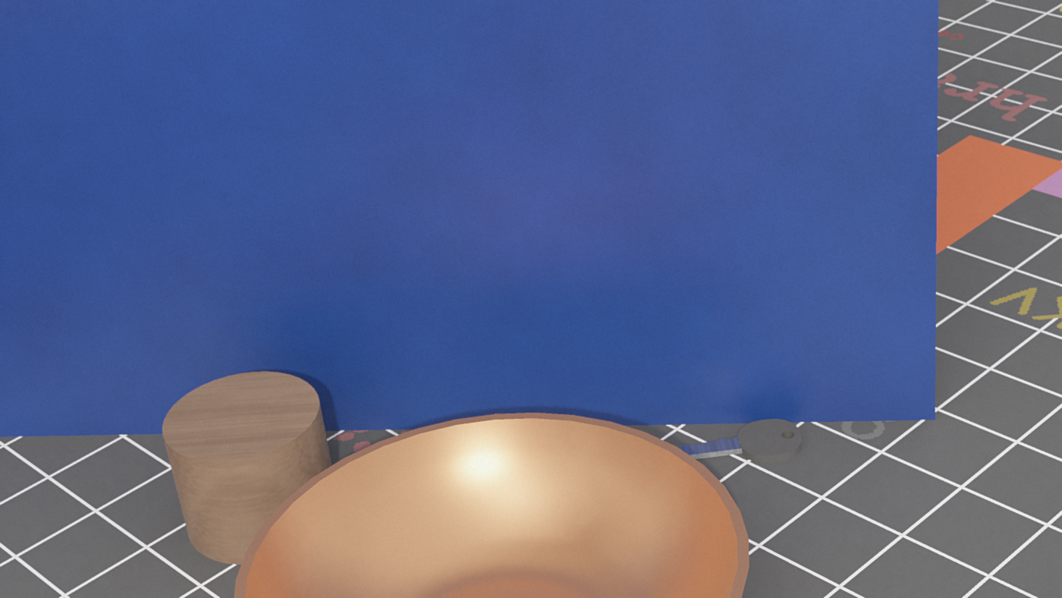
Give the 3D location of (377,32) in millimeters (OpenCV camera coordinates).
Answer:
(-45, -79, 534)

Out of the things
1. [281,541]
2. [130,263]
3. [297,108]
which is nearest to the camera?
[281,541]

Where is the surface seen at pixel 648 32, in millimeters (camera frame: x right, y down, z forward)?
(34, -77, 524)

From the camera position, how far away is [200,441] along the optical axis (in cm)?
54.5

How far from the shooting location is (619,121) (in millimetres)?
540

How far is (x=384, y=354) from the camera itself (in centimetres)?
59.3

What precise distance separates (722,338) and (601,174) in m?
0.069

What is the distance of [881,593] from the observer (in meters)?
0.512

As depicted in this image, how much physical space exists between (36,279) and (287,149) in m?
0.103

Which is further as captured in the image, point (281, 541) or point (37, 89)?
point (37, 89)

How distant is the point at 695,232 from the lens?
556 millimetres

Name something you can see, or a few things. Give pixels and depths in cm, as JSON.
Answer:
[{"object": "cylinder", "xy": [242, 455], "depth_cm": 53.6}]

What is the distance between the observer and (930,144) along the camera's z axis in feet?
1.745

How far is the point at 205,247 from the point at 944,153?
1.044 ft

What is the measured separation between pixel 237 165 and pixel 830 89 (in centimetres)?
18.3

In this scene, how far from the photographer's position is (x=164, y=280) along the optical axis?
0.589 m

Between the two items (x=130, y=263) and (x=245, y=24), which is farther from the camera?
(x=130, y=263)

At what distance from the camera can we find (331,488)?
0.528 metres
